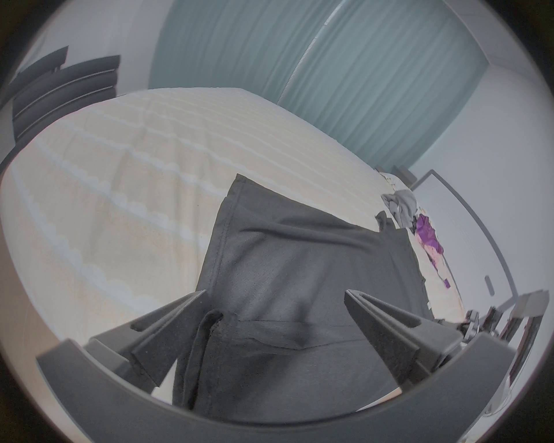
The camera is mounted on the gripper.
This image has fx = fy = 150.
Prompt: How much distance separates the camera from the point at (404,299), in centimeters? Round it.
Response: 24 centimeters.

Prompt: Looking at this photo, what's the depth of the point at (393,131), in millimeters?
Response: The depth is 1204 millimeters.

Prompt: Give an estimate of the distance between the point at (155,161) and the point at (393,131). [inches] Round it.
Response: 78 inches or so.

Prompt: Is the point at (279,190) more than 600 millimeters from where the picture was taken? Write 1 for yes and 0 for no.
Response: 0

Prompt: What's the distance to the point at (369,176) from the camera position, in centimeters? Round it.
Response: It's roughly 82 centimeters from the lens.

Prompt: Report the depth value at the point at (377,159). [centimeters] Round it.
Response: Maybe 148 centimeters.

